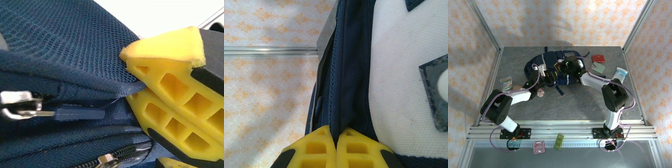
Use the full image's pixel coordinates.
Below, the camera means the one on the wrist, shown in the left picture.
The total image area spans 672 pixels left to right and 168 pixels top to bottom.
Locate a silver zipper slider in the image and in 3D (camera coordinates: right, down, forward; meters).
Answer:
[105,165], at (-0.003, 0.036, 0.084)

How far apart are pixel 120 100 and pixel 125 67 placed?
0.058 feet

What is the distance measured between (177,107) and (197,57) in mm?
23

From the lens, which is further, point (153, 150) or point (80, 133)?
point (153, 150)

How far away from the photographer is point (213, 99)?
0.08 metres

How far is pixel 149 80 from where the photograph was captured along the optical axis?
0.296ft

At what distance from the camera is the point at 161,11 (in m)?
0.62

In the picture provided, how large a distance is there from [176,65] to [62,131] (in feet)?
0.17

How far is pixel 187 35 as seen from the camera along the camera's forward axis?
93 mm

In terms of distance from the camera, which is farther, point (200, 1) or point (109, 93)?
point (200, 1)

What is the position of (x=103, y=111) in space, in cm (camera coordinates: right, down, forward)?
(-0.4, 1.3, 9.0)

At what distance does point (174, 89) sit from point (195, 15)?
68.7 cm

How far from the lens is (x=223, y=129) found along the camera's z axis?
0.08 meters

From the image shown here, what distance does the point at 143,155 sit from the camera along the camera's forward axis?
110 millimetres

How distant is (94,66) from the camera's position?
0.08 meters

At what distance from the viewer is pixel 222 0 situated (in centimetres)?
66.3

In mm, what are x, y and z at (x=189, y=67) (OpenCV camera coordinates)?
(30, -7, 77)

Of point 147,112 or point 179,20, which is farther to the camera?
point 179,20
